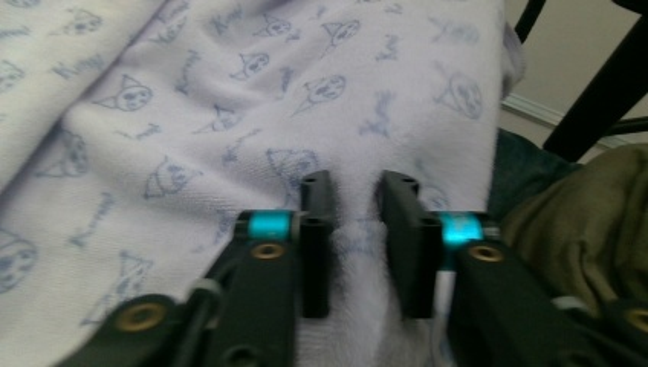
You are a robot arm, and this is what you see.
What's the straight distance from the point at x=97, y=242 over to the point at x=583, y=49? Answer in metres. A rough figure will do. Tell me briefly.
About 1.33 metres.
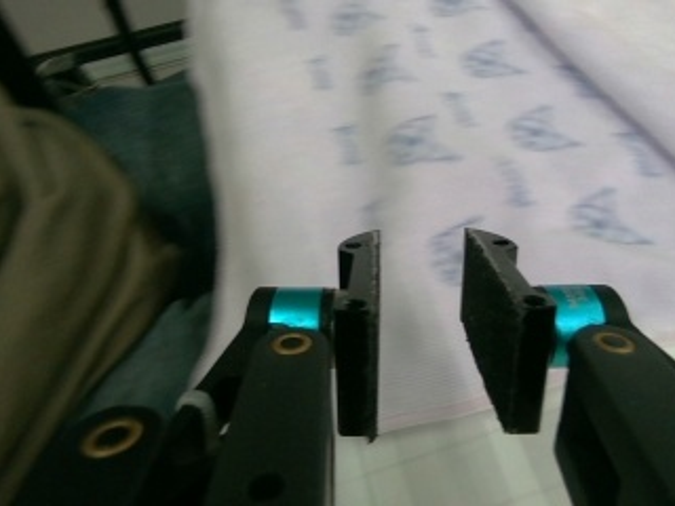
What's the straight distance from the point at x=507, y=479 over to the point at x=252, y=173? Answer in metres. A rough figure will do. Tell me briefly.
About 0.16 metres.
